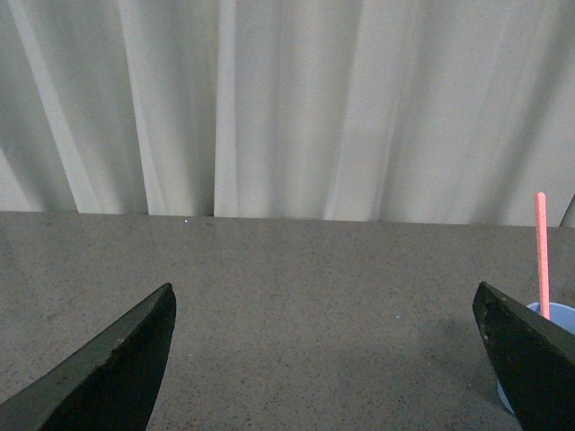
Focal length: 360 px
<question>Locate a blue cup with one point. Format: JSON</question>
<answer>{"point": [563, 316]}</answer>
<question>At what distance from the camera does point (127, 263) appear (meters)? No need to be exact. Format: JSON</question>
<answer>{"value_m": 0.55}</answer>
